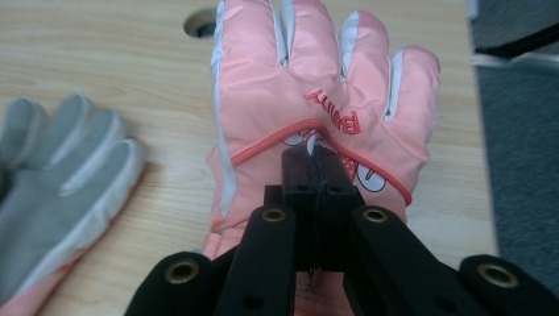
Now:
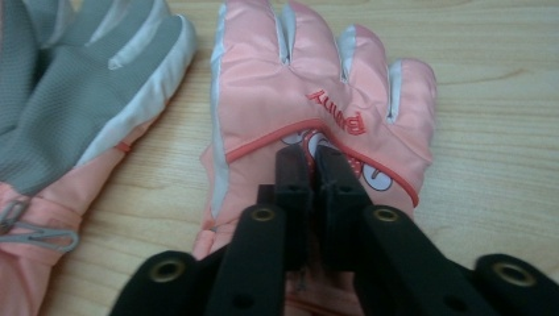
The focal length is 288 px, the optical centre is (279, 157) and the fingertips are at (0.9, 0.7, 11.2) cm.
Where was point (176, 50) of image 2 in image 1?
[120, 177]
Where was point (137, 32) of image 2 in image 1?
[91, 155]
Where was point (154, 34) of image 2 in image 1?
[106, 159]
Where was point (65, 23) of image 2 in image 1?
[34, 137]
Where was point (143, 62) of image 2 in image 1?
[90, 189]
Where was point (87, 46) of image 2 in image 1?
[46, 170]
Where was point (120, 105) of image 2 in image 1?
[64, 233]
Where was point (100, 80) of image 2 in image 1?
[50, 208]
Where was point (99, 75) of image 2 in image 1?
[50, 203]
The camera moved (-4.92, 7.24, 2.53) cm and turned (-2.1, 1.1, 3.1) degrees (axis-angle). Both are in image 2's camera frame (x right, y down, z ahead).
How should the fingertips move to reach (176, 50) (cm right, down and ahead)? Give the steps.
Match in image 1: (120, 177)
Lens distortion: small
Without the rotation = (120, 177) rotated by (2.1, -1.1, -3.1) degrees = (114, 175)
Parallax in y = 175 - 50 = 125 px
Pixels from centre = 175 - 157 = 18 px
Depth = (focal length * move down - pixels from centre * move ahead) / parallax = (288 * 7.24 - 18 * 2.53) / 125 = (2085.12 - 45.54) / 125 = 2039.58 / 125 = 16.3 cm
Right of the camera = (x - centre x) * depth / focal length = (176 - 279) * 16.3 / 288 = -5.8 cm
Down from the camera = (y - centre y) * depth / focal length = (50 - 157) * 16.3 / 288 = -6.1 cm
From the fingertips = (right, down, depth) - fingertips = (-5.8, -6.1, 16.3) - (0.9, 0.7, 11.2) = (-6.7, -6.8, 5.1) cm
Between the fingers? no
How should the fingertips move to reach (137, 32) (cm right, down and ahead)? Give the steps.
Match in image 1: (91, 155)
Lens distortion: small
Without the rotation = (91, 155) rotated by (2.1, -1.1, -3.1) degrees = (83, 155)
Parallax in y = 155 - 32 = 123 px
Pixels from centre = 155 - 157 = -2 px
Depth = (focal length * move down - pixels from centre * move ahead) / parallax = (288 * 7.24 - (-2) * 2.53) / 123 = (2085.12 - (-5.06)) / 123 = 2090.18 / 123 = 17.0 cm
Right of the camera = (x - centre x) * depth / focal length = (137 - 279) * 17.0 / 288 = -8.4 cm
Down from the camera = (y - centre y) * depth / focal length = (32 - 157) * 17.0 / 288 = -7.4 cm
From the fingertips = (right, down, depth) - fingertips = (-8.4, -7.4, 17.0) - (0.9, 0.7, 11.2) = (-9.3, -8.1, 5.8) cm
Between the fingers? no
